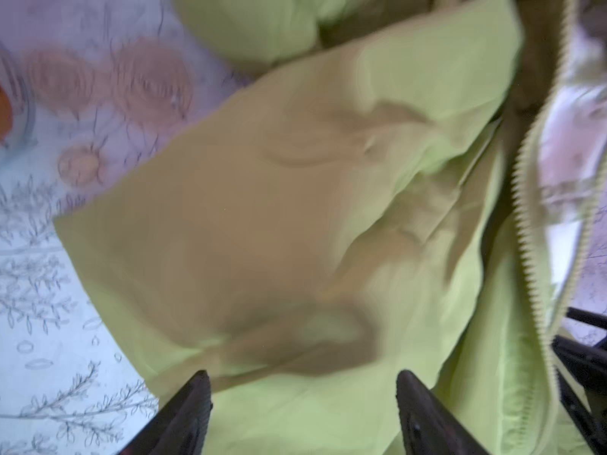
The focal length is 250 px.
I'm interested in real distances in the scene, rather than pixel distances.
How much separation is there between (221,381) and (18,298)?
0.409 feet

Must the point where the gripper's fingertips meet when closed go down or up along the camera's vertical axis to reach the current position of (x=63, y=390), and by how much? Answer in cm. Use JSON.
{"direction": "down", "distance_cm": 3.3}

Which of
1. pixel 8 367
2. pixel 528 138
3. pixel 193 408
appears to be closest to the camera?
pixel 193 408

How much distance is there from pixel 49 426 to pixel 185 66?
209 mm

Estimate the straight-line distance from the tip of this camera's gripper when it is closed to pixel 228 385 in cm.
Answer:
2.9

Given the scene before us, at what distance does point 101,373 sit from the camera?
0.15 meters

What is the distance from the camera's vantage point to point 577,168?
111mm

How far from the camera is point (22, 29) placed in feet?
0.41

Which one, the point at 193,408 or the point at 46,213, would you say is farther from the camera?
the point at 46,213

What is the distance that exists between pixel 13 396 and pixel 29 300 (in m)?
0.05

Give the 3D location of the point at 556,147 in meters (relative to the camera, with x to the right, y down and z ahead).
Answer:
(0.111, -0.033, 0.113)

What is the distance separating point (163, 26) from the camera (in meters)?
0.14

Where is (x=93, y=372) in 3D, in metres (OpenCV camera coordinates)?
(-0.124, 0.081, 0.148)

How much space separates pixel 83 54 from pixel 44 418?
188mm

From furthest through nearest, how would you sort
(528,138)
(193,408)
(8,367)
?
(8,367), (528,138), (193,408)

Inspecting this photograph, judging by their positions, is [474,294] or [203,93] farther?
[203,93]

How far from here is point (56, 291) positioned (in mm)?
139

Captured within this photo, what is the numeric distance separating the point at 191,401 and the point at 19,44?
0.571ft

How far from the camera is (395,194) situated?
112mm

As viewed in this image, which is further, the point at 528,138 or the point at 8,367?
the point at 8,367

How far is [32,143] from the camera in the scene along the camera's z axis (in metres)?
0.13

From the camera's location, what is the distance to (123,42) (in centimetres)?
14.0

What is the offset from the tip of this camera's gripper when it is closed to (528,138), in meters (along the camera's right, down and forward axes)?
(0.099, -0.091, 0.021)

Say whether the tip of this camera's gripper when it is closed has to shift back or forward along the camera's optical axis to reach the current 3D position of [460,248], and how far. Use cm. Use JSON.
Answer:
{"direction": "forward", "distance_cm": 2.8}

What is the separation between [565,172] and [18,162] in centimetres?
25.8

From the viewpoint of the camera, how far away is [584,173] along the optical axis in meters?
0.11

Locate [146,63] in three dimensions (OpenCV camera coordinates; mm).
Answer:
(-86, -84, 144)
